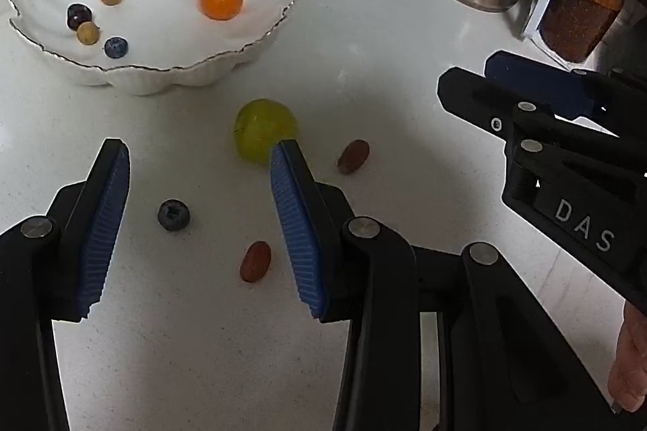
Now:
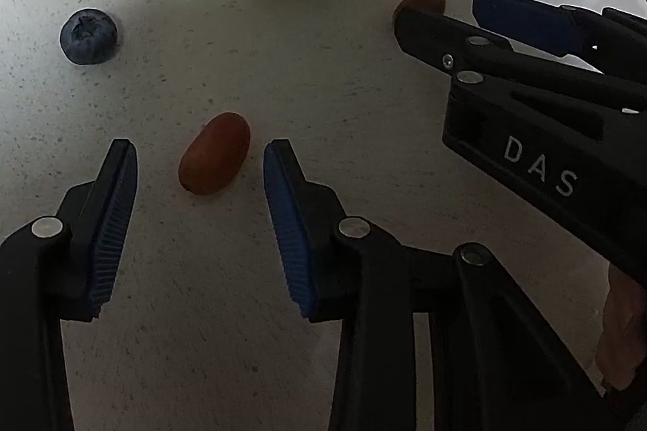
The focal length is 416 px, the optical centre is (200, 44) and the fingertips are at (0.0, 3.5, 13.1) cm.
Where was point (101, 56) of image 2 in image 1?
[184, 225]
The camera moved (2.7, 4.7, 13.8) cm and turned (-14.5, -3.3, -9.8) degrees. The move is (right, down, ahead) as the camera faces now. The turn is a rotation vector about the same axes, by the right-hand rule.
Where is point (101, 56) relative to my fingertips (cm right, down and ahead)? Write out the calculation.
Match in image 1: (184, 225)
Lens distortion: small
Without the rotation = (184, 225) rotated by (14.5, 3.3, 9.8) degrees = (189, 107)
Parallax in x = 189 − 101 = 88 px
Pixels from centre = 189 − 200 = -11 px
Depth = (focal length × move right − pixels from centre × move ahead) ÷ parallax = (416 × 2.7 − (-11) × 13.8) ÷ 88 = (1123.2 − (-151.8)) ÷ 88 = 1275 ÷ 88 = 14.5 cm
Right of the camera = (x − centre x) × depth ÷ focal length = (101 − 200) × 14.5 ÷ 416 = -3.5 cm
Down from the camera = (y − centre y) × depth ÷ focal length = (56 − 44) × 14.5 ÷ 416 = 0.4 cm
Offset = (right, down, depth) − fingertips = (-3.5, 0.4, 14.5) − (0.0, 3.5, 13.1) = (-3.5, -3.1, 1.4) cm
Would the fingertips close on that exact spot? no
